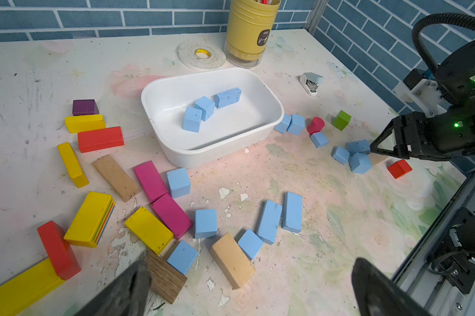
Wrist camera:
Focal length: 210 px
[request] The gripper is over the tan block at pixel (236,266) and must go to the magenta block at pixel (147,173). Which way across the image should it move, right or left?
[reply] Left.
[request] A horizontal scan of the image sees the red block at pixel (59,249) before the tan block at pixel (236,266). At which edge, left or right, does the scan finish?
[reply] Right.
